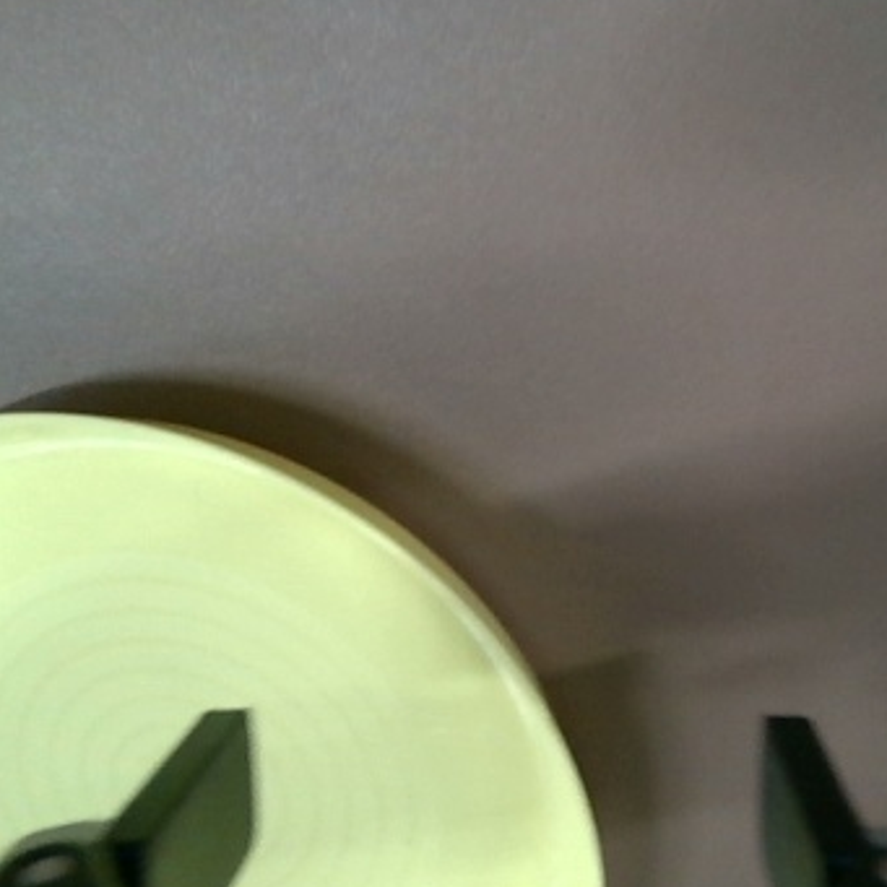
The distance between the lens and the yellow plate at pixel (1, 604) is 19.3 centimetres.
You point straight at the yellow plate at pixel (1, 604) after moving 10.2 centimetres left and 1.4 centimetres up.
